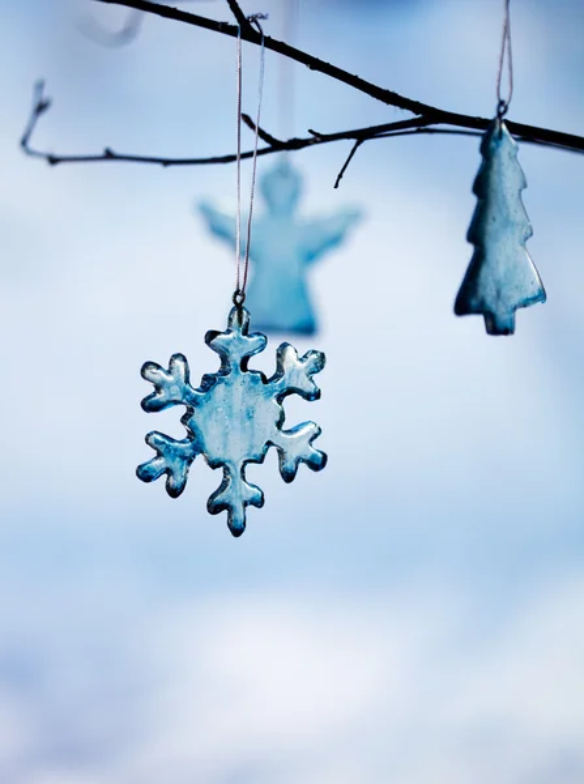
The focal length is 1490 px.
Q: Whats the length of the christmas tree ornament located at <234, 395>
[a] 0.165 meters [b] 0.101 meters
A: [a] 0.165 meters
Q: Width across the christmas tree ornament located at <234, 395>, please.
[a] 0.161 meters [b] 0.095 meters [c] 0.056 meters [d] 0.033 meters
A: [c] 0.056 meters
